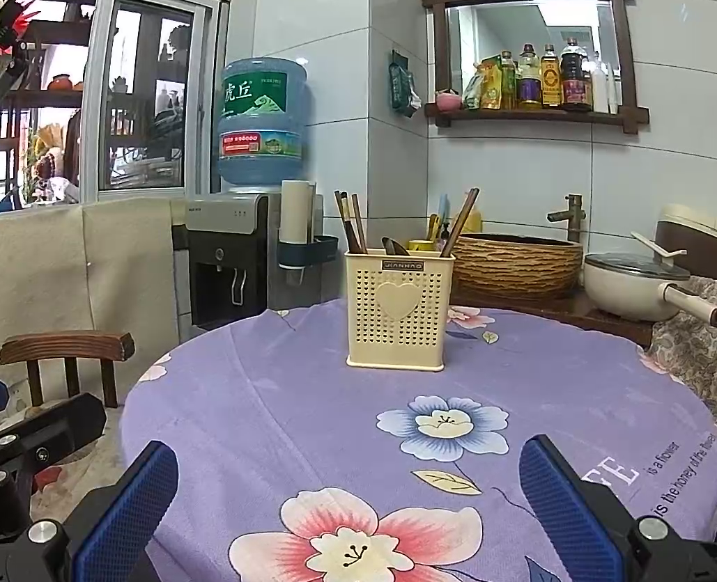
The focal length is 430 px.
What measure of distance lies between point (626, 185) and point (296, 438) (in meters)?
1.30

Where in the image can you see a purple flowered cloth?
[546,406]

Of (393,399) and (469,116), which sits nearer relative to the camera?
(393,399)

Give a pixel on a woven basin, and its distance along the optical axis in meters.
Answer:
[518,264], 0.994 meters

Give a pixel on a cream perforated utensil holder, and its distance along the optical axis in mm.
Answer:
[396,310], 562 mm

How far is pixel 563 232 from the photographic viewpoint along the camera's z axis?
4.272ft

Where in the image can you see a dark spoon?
(394, 248)

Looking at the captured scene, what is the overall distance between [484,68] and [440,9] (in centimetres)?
33.6

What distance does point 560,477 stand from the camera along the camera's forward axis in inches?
3.44

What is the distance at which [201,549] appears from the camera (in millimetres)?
238

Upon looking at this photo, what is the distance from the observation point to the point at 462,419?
17.03 inches

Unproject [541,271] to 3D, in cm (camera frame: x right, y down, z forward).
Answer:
(44.9, -5.4, 98.9)

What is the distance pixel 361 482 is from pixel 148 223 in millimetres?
1117

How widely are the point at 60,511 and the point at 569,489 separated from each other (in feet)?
1.75

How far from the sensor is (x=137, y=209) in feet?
3.72

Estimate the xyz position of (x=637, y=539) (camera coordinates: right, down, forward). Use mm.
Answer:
(55, 47, 60)

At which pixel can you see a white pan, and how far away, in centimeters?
(637, 278), 79.2 centimeters

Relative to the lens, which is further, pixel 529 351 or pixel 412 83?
pixel 412 83

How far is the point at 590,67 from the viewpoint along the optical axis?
3.503 ft

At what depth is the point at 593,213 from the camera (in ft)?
4.05

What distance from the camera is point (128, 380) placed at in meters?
1.15

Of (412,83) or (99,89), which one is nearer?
(99,89)
